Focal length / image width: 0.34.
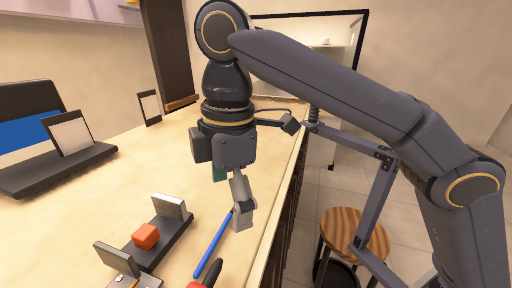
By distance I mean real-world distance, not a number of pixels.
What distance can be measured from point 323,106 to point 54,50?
3.635 meters

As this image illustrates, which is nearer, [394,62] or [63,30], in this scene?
[63,30]

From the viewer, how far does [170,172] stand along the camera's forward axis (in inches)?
36.24

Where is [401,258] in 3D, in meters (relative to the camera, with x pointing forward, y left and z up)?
(1.542, -1.198, -0.943)

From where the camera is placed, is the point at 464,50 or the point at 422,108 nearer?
the point at 422,108

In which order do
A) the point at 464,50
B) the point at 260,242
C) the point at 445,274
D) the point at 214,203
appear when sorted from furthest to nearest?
1. the point at 464,50
2. the point at 214,203
3. the point at 260,242
4. the point at 445,274

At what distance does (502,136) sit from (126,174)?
5252 millimetres

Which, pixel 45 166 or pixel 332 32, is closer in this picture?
pixel 45 166

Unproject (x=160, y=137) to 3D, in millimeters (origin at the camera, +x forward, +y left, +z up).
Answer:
(1278, 652, 44)

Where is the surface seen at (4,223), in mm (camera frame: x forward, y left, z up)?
(655, 879, -278)

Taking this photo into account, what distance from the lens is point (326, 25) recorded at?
129.38 inches

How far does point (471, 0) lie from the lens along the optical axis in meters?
2.623

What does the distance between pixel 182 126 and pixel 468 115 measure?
14.884ft

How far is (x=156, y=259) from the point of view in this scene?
0.518 metres

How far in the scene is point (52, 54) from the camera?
2382 mm

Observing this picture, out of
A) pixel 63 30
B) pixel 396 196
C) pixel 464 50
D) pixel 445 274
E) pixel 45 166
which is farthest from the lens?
pixel 464 50

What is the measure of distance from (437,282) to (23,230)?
3.817 feet

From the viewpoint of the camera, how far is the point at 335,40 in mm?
3337

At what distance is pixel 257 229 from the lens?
632mm

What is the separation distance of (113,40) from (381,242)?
4.216m

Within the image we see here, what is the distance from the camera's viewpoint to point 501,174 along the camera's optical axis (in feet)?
0.616

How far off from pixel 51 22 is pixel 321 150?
3807 mm

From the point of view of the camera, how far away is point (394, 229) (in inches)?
70.37
